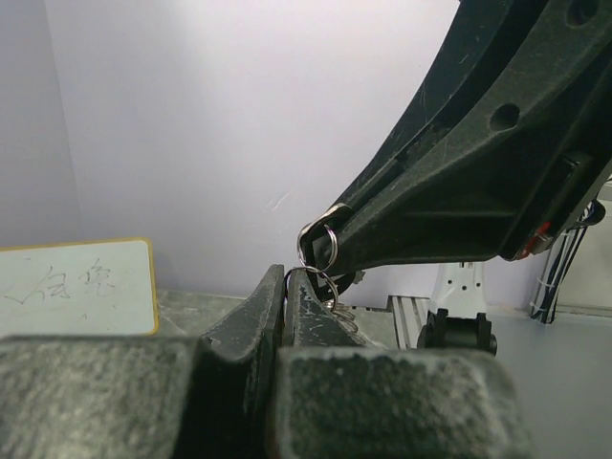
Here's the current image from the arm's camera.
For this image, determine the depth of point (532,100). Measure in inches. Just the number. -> 4.5
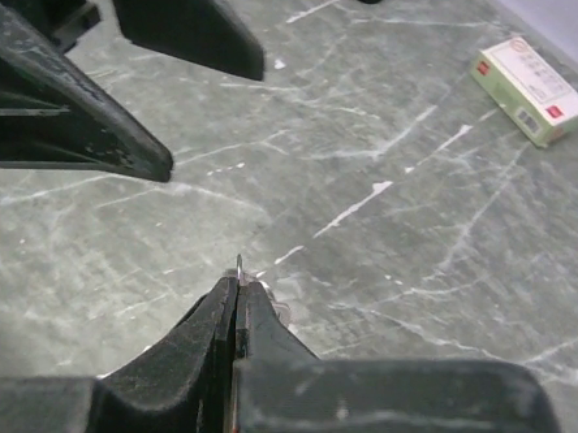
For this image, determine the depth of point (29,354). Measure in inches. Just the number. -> 15.6
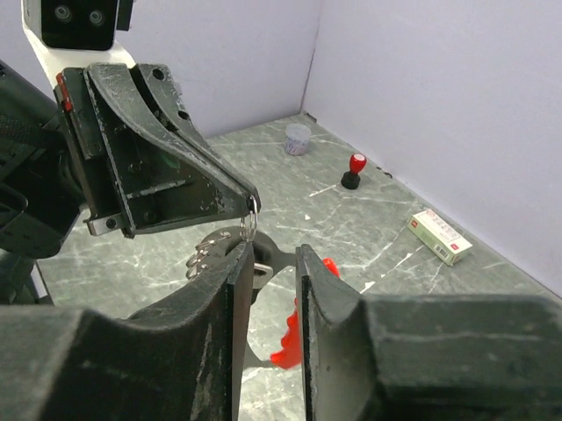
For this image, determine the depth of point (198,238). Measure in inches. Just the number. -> 23.7
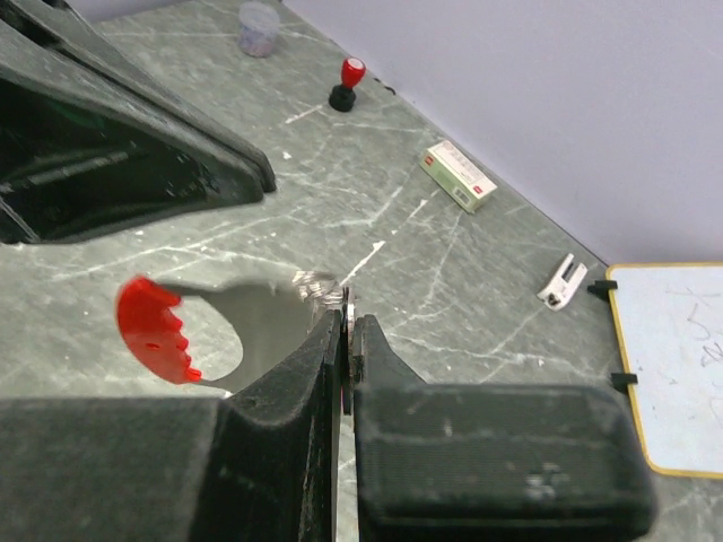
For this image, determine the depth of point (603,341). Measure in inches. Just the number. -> 25.1
